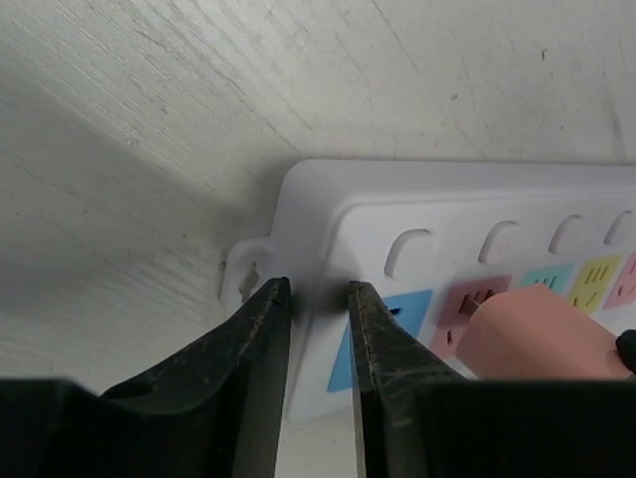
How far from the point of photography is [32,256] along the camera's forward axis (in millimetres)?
128

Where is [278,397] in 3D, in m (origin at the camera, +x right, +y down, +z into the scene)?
(-0.010, 0.042, 0.143)

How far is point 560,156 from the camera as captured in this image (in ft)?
0.750

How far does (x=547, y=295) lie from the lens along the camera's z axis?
0.554 feet

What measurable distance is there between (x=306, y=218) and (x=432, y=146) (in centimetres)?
6.4

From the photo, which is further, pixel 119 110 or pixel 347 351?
pixel 347 351

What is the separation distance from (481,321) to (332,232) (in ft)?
0.196

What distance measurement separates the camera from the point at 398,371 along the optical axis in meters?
0.084

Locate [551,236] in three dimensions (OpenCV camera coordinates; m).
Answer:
(0.085, -0.001, 0.194)

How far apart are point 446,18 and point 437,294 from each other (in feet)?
0.276

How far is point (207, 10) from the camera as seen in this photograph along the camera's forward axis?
122mm

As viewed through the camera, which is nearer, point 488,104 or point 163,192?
point 163,192

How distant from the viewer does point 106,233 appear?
136 millimetres

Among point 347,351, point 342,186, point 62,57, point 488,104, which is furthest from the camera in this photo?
point 488,104

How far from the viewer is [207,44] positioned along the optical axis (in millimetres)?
126

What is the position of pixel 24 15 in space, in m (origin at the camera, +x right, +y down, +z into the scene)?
(-0.056, -0.043, 0.104)

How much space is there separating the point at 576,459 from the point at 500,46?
0.171 meters

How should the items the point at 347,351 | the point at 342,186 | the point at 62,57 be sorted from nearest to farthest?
the point at 62,57 < the point at 342,186 < the point at 347,351

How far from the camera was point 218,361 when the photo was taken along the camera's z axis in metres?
0.089

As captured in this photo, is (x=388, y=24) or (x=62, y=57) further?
(x=388, y=24)

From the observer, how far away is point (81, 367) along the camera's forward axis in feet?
0.495

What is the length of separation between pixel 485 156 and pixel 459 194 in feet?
0.172
